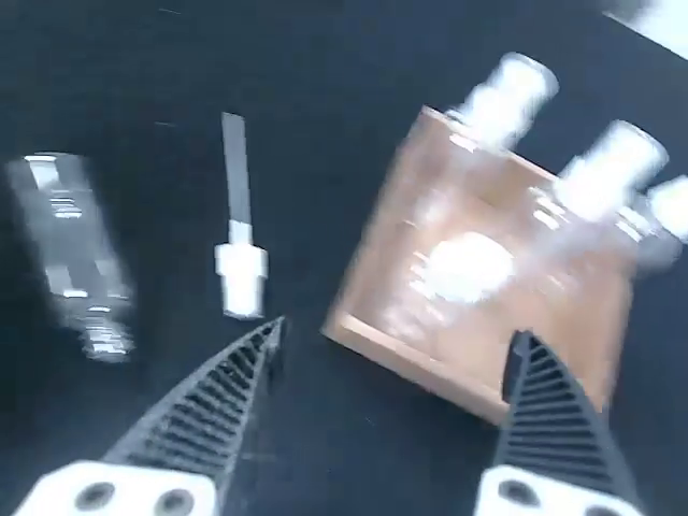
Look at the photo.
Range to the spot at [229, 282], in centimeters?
29.8 centimeters
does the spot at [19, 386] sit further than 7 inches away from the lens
yep
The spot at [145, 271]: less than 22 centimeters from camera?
nope
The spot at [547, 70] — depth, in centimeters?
39.5 centimeters
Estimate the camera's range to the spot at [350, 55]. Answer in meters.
0.362 meters
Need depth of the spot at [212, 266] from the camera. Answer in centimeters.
30.0 centimeters
